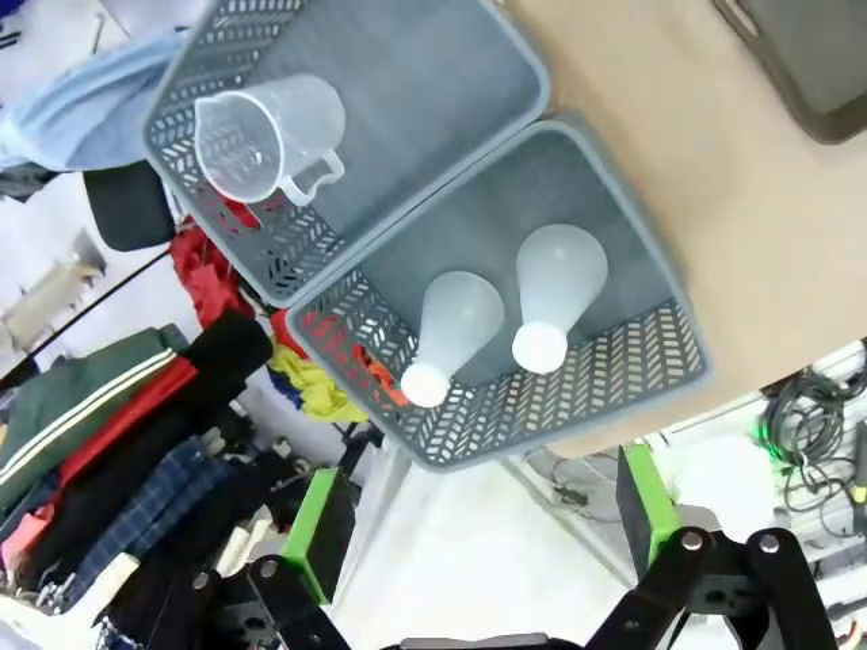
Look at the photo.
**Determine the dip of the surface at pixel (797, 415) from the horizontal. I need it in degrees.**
6 deg

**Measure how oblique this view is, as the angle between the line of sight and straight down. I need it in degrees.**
41 deg

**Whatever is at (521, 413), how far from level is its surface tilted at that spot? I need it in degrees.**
88 deg

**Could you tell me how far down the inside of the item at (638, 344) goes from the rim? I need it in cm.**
11.9 centimetres

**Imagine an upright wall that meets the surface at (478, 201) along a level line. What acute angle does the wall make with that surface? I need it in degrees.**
89 deg

